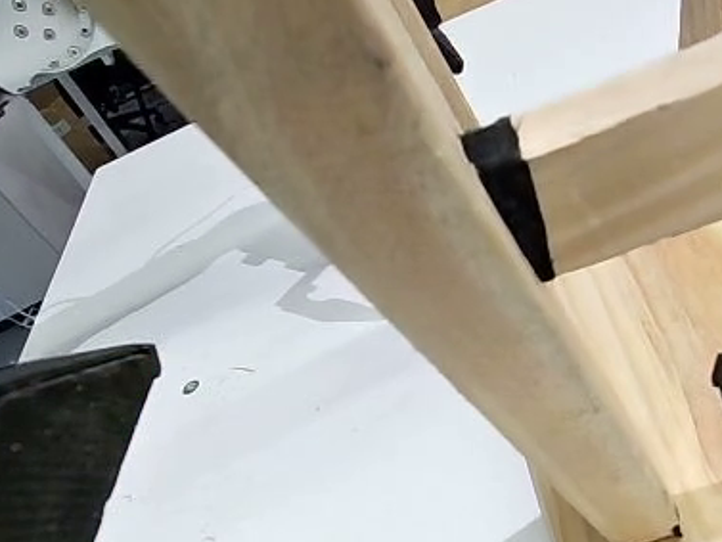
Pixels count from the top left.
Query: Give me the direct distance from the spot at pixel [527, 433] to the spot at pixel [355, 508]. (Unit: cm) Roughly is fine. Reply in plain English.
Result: Straight line: 12 cm.
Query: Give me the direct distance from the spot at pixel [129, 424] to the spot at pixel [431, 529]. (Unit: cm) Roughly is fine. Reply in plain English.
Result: Straight line: 13 cm.
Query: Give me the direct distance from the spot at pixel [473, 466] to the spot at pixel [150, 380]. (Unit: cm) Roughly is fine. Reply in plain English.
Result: Straight line: 13 cm.
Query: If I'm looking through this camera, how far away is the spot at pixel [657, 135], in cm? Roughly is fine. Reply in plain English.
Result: It's about 8 cm away.
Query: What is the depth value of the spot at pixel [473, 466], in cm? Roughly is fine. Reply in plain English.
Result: It's 20 cm away.
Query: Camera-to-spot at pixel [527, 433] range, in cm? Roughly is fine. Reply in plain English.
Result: Close to 10 cm.
